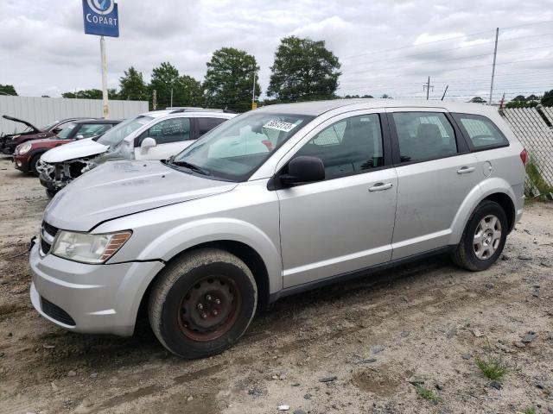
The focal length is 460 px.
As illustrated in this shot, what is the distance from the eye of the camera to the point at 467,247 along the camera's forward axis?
4.61 metres

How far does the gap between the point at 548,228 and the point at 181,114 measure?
6.11 m

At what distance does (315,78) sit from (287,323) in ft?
199

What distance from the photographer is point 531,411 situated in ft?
8.48

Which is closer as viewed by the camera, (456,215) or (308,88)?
(456,215)

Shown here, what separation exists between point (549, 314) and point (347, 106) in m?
2.47

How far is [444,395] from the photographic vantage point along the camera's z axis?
277 cm

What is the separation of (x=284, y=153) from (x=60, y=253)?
1.64 meters

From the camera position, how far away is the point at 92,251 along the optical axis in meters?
2.71

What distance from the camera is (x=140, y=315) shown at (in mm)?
3055

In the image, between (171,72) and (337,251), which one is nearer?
(337,251)

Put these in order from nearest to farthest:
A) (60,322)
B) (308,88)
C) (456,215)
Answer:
1. (60,322)
2. (456,215)
3. (308,88)

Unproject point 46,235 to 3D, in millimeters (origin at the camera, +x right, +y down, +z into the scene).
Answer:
(-1533, 187, 3037)

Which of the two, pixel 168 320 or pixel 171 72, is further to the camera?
pixel 171 72

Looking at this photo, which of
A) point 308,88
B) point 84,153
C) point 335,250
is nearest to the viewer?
point 335,250

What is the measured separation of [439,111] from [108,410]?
3719mm

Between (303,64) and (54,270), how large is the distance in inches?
2472

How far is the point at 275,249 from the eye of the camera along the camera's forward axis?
10.6ft

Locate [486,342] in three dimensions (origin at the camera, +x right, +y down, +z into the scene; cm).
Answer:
(156, 101, 339)

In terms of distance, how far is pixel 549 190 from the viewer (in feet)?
28.3

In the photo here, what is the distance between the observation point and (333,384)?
113 inches

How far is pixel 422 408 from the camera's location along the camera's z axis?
2.64 m

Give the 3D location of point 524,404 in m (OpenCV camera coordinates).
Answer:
(1.46, 1.17, 2.68)
